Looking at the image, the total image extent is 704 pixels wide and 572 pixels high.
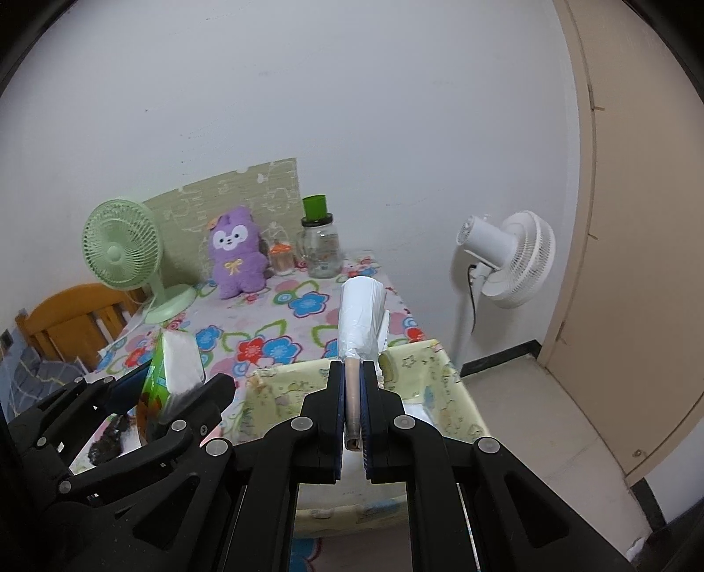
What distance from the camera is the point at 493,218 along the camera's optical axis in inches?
30.72

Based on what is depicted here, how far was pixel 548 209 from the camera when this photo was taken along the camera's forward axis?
30.98 inches

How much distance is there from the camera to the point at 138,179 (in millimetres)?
524

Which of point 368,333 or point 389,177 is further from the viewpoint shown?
point 389,177

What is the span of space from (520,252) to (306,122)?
25.11 inches

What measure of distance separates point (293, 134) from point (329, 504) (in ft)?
2.376

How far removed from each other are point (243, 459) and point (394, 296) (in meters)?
0.489

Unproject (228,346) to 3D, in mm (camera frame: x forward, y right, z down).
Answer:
(453, -220, 81)

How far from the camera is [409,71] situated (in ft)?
1.689

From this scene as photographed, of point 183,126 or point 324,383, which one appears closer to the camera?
point 324,383

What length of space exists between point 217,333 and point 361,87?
675 mm

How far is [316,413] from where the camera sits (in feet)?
0.275

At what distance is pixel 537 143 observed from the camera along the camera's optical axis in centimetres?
64.9

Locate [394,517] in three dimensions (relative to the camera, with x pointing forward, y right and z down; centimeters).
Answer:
(14.8, 3.2, 15.5)

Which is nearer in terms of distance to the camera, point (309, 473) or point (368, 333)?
point (309, 473)

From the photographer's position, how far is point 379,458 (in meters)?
0.066

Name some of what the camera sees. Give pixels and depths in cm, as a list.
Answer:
- white bag roll [359, 317]: 13.7 cm

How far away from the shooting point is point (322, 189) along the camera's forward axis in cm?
66.3
